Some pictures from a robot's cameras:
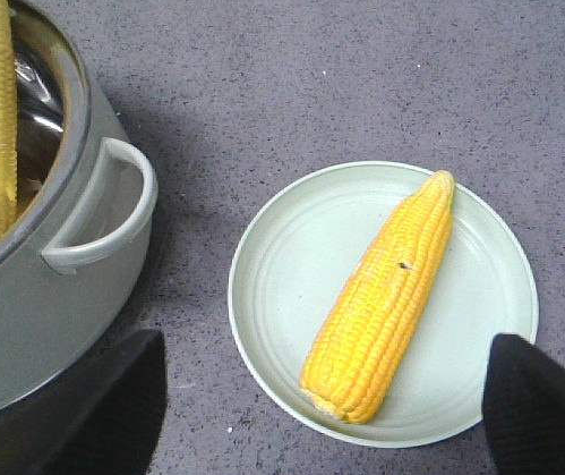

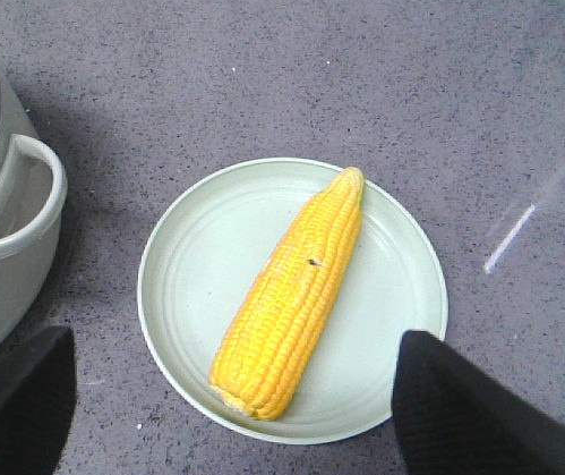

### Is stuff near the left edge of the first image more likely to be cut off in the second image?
Yes

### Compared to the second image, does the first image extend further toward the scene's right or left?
Left

